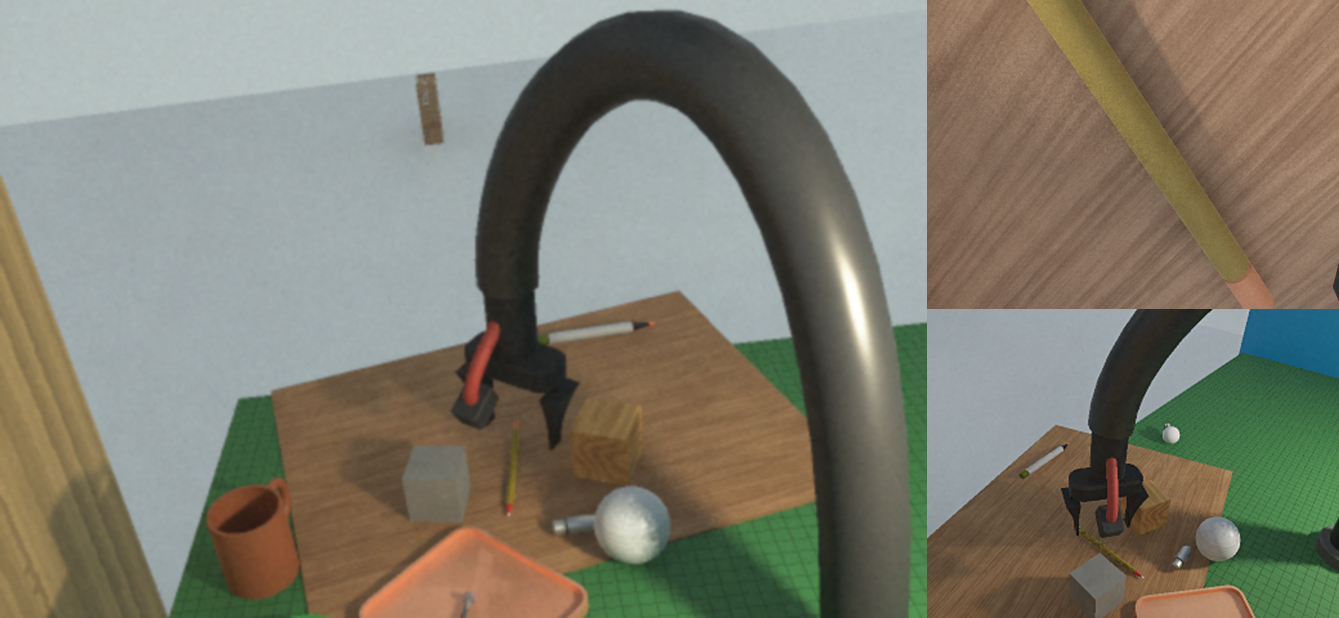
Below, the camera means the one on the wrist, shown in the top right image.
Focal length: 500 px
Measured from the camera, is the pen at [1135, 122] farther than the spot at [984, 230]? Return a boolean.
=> false
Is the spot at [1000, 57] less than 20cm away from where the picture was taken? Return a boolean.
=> true
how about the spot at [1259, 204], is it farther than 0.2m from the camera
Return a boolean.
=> false
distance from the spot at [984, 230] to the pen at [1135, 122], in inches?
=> 1.8in
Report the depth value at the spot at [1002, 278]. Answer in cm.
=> 11.9cm
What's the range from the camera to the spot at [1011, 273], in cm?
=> 11.8cm
